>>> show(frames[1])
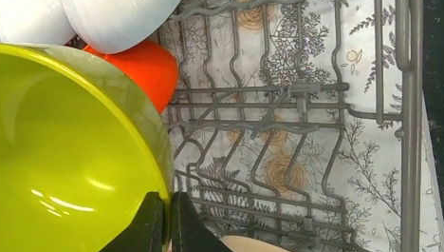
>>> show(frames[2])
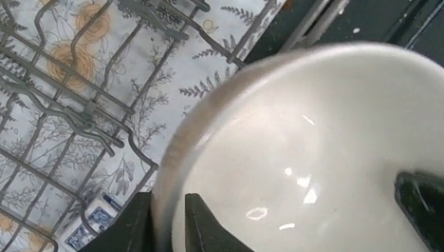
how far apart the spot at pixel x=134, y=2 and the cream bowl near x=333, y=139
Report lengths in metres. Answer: 0.201 metres.
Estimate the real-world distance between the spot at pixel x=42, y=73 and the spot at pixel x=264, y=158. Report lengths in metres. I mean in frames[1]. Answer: 0.243 metres.
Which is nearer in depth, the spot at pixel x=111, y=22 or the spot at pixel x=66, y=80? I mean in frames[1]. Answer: The spot at pixel x=66, y=80.
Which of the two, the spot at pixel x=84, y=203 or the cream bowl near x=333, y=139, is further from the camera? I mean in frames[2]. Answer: The spot at pixel x=84, y=203.
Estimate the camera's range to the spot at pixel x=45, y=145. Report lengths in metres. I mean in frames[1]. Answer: 0.185 metres.
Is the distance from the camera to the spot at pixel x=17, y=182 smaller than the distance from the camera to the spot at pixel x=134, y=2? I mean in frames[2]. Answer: No.
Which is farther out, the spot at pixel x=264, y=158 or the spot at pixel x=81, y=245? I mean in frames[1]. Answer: The spot at pixel x=264, y=158.
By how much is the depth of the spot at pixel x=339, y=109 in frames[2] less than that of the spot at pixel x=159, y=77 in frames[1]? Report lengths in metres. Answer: 0.181 metres.
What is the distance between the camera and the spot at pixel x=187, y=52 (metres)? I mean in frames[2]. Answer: 0.324 metres.
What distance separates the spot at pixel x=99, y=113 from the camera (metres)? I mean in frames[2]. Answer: 0.339 metres.
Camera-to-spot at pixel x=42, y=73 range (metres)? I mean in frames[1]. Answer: 0.161 metres.
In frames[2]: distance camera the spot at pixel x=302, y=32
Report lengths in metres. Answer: 0.322 metres.
